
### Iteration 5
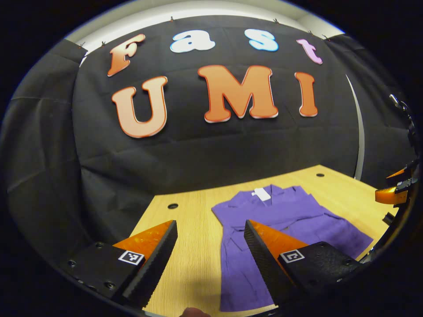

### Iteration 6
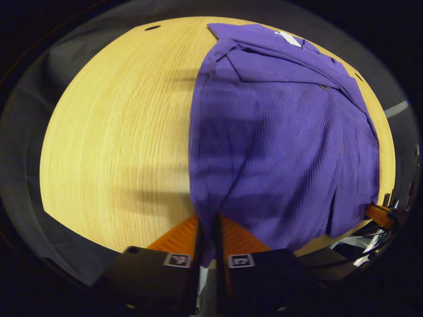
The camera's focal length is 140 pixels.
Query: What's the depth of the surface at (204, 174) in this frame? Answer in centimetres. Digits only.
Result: 13
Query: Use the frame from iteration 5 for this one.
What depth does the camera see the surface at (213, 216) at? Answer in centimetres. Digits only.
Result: 54
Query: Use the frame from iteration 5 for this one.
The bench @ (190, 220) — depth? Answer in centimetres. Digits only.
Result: 53
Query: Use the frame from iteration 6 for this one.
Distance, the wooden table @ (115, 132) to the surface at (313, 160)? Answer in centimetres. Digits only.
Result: 23
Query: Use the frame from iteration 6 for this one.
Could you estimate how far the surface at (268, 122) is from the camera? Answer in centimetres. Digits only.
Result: 14
